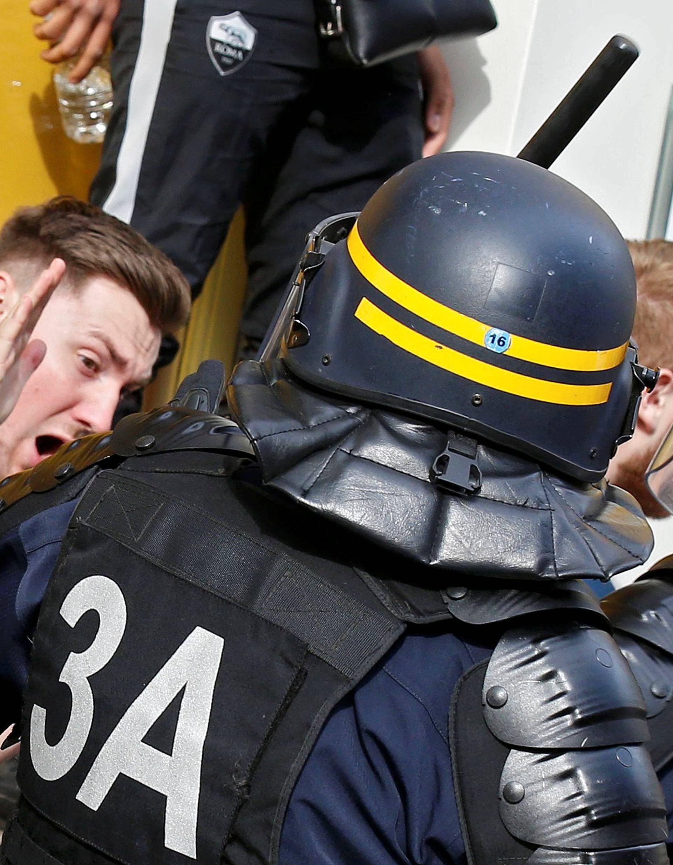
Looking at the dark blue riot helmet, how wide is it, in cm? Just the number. 27.6
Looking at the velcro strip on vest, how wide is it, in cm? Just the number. 4.7
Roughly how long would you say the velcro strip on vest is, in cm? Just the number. 23.8
